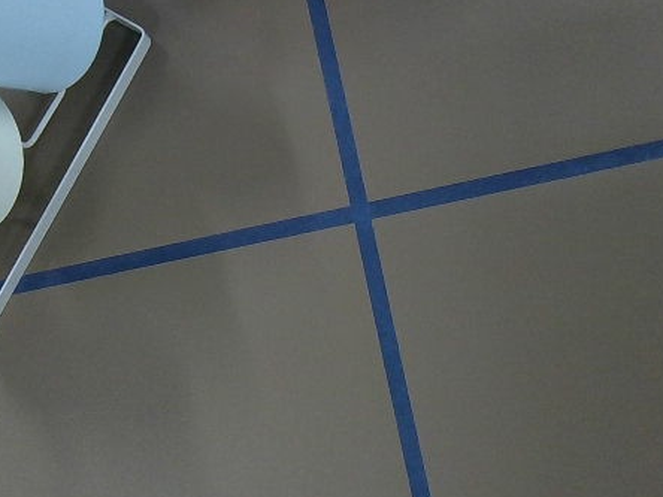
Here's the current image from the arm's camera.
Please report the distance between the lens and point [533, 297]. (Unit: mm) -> 394
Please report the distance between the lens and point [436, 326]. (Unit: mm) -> 394
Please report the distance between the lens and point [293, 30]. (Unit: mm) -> 403
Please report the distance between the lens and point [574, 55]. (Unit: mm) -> 400
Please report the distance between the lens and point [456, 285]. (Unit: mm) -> 395
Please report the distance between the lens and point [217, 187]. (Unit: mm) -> 399
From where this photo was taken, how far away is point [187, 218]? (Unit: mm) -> 398
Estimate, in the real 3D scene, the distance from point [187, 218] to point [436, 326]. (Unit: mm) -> 155
